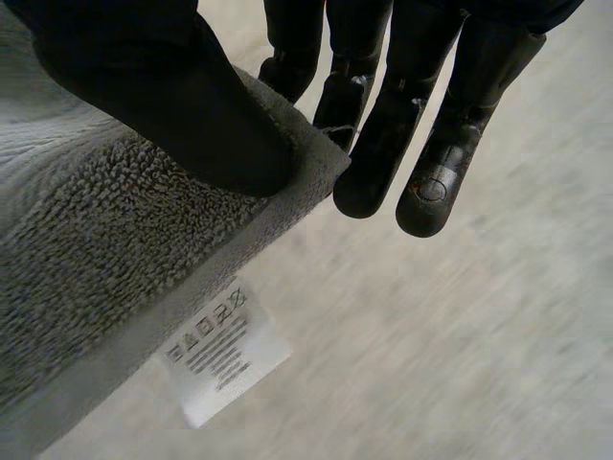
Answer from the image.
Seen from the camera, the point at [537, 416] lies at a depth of 579 millimetres.
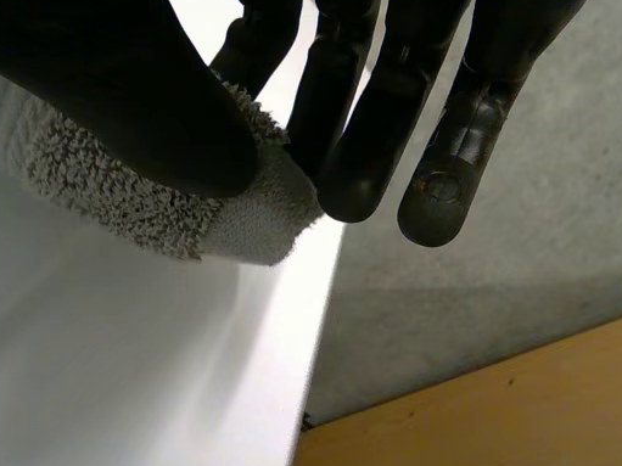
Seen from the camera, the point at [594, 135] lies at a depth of 636 millimetres.
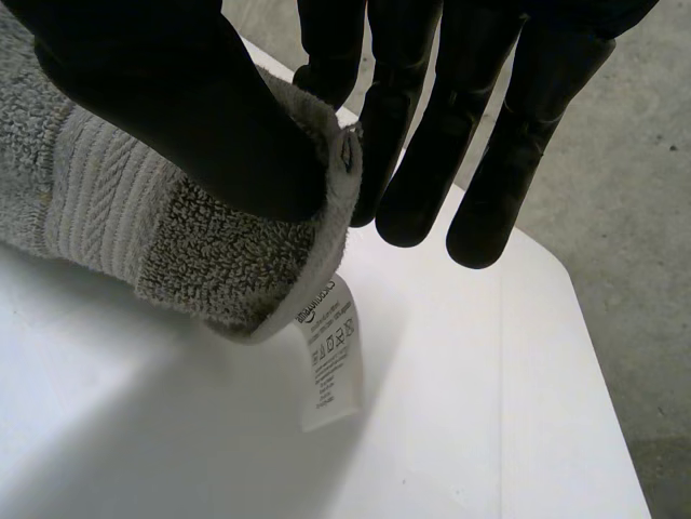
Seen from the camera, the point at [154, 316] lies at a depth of 194 millimetres.
